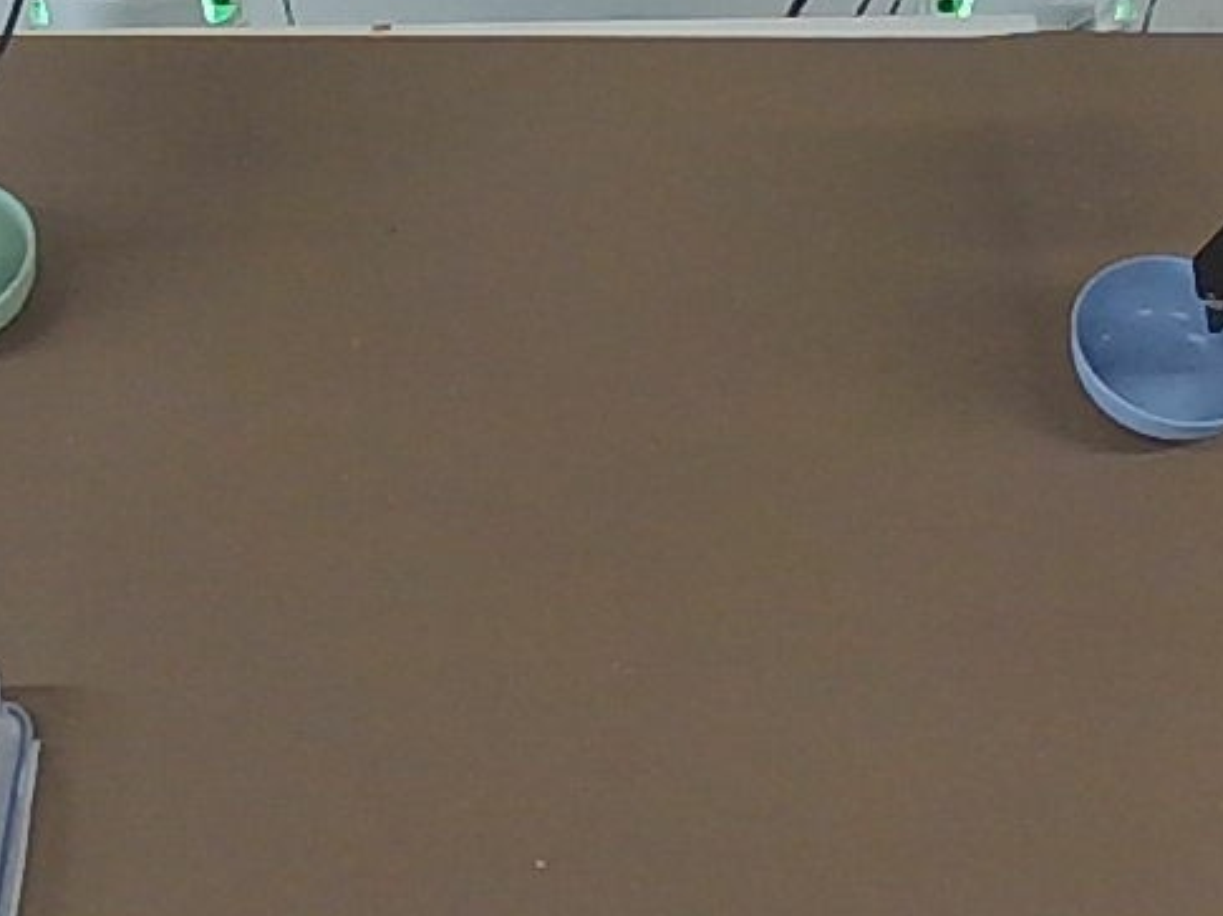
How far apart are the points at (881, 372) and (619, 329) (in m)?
0.18
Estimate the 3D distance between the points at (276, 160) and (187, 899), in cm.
54.3
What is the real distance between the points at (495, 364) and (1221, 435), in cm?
48.6
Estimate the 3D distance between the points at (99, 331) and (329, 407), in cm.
17.5
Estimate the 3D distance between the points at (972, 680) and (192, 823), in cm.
46.6
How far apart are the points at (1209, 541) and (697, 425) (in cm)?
33.5
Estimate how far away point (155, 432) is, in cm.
102.5
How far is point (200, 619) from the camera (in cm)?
94.8
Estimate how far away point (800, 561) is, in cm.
97.9
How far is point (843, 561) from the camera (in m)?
0.98
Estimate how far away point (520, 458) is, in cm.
101.7
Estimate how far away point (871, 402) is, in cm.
105.0
